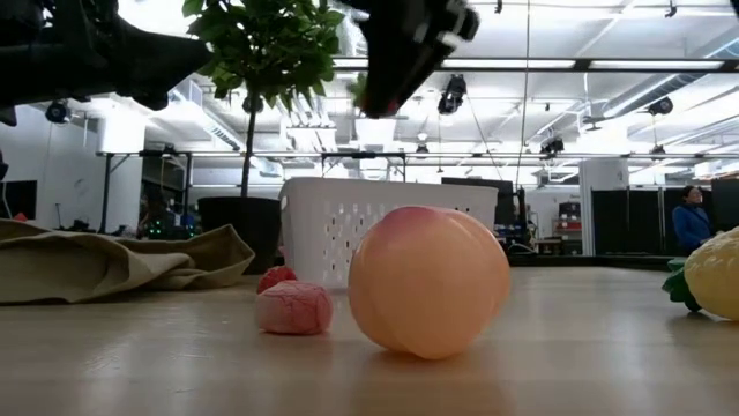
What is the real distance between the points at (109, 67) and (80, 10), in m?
0.046
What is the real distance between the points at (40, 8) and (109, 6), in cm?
6.7
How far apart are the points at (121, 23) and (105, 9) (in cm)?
6.9
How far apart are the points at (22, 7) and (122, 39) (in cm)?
12.1
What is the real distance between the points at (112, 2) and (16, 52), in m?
0.108
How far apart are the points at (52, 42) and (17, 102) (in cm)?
7.3
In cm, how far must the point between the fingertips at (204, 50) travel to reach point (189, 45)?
2.1
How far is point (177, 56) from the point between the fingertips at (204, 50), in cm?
3.5
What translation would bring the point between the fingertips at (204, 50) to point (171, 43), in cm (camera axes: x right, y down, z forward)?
-2.3, 0.4, -2.7
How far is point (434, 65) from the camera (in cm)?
31.6
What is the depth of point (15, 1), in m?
0.373
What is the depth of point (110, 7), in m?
0.409
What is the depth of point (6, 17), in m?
0.365
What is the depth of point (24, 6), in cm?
37.9
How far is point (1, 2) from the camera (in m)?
0.365
